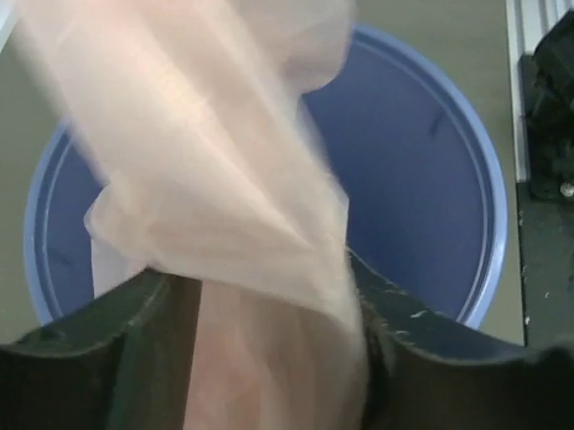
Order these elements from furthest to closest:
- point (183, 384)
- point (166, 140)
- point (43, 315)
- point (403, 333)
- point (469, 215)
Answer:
point (469, 215), point (43, 315), point (183, 384), point (166, 140), point (403, 333)

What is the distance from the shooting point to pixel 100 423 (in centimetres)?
6.7

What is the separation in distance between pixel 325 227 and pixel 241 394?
56mm

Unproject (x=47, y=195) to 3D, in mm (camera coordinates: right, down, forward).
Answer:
(-134, -11, 261)

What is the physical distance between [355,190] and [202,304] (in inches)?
10.93

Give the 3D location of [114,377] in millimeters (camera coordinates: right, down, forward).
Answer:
(-26, 25, 73)

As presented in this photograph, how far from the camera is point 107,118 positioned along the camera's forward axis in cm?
11.0

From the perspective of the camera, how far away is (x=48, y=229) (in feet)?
0.844

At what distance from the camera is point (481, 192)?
247mm

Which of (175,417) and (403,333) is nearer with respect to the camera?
(403,333)

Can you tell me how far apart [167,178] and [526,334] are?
1.512ft

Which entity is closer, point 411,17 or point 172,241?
point 172,241

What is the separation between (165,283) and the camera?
0.106 metres

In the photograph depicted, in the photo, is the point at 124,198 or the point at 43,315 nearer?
the point at 124,198

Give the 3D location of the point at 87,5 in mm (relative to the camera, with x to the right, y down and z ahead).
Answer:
(-47, -50, 108)

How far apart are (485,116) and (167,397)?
1.828 feet

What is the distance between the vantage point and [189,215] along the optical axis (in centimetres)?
11.2

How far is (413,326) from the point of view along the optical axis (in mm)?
81

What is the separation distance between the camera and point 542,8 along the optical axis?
2.078ft

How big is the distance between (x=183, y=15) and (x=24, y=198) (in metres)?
0.541

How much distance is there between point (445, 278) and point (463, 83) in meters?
0.401

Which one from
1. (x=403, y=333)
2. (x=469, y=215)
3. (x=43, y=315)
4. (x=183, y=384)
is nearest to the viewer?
(x=403, y=333)

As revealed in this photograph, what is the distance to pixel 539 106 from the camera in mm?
527
